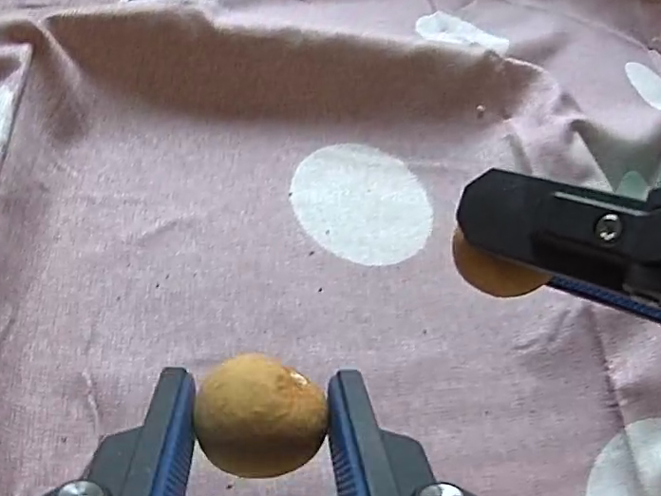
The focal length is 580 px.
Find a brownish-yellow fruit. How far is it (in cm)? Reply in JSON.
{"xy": [257, 415], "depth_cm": 10.9}
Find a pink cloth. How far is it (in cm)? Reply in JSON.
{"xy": [141, 25], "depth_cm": 25.8}
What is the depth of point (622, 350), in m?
0.206
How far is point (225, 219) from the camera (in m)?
0.235
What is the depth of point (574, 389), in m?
0.206
